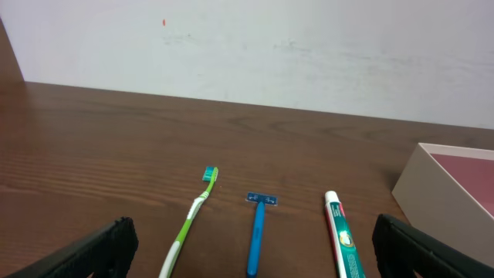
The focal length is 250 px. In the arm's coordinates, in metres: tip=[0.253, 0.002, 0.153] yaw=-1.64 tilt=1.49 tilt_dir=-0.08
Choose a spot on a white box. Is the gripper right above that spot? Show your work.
White box: pixel (421, 181)
Spot straight below the gripper: below the picture
Error right in the picture ≈ 0.236 m
Error up in the picture ≈ 0.184 m
Picture right, in the arm's axes = (cos(yaw), sin(yaw)) = (cos(-1.64), sin(-1.64)) = (-0.069, -0.998)
Picture up, in the arm's axes = (-sin(yaw), cos(yaw)) = (0.998, -0.069)
Move = error right × picture right + error up × picture up = 0.236 × (-0.069, -0.998) + 0.184 × (0.998, -0.069) = (0.167, -0.248) m
Target = tip + move = (0.253, 0.002) + (0.167, -0.248) = (0.420, -0.246) m
Length of the move = √(0.167² + (-0.248)²) = 0.299 m
Lined up (within 0.02 m)? 0.299 ≥ 0.02, so no
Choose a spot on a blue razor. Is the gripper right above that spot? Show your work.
Blue razor: pixel (257, 231)
Spot straight below the gripper: below the picture
Error right in the picture ≈ 0.028 m
Error up in the picture ≈ 0.122 m
Picture right, in the arm's axes = (cos(yaw), sin(yaw)) = (cos(-1.64), sin(-1.64)) = (-0.069, -0.998)
Picture up, in the arm's axes = (-sin(yaw), cos(yaw)) = (0.998, -0.069)
Move = error right × picture right + error up × picture up = 0.028 × (-0.069, -0.998) + 0.122 × (0.998, -0.069) = (0.120, -0.036) m
Target = tip + move = (0.253, 0.002) + (0.120, -0.036) = (0.373, -0.034) m
Length of the move = √(0.120² + (-0.036)²) = 0.125 m
Lined up (within 0.02 m)? 0.125 ≥ 0.02, so no
